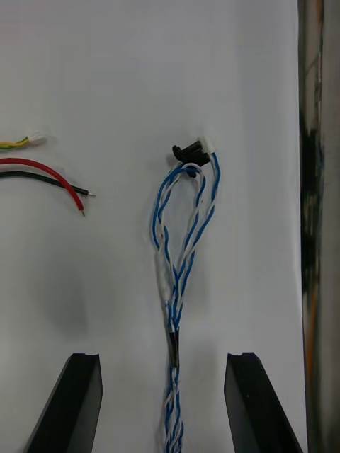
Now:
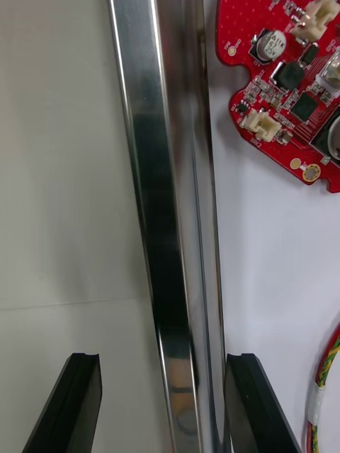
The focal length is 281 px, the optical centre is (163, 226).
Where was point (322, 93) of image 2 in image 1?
out of view
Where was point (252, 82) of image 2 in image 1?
out of view
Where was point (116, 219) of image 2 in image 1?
out of view
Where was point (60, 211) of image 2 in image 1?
out of view
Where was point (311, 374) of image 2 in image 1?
out of view
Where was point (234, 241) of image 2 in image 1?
out of view
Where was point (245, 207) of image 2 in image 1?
out of view
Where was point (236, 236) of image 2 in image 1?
out of view
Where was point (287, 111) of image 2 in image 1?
out of view
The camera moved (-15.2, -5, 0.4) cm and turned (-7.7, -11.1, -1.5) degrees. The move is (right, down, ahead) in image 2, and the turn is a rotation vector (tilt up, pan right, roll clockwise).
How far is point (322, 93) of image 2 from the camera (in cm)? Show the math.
Match in image 1: out of view, so can't triangulate
Estimated depth: about 8.1 cm
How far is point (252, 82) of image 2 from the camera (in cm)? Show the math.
Match in image 1: out of view, so can't triangulate
Estimated depth: about 7.8 cm
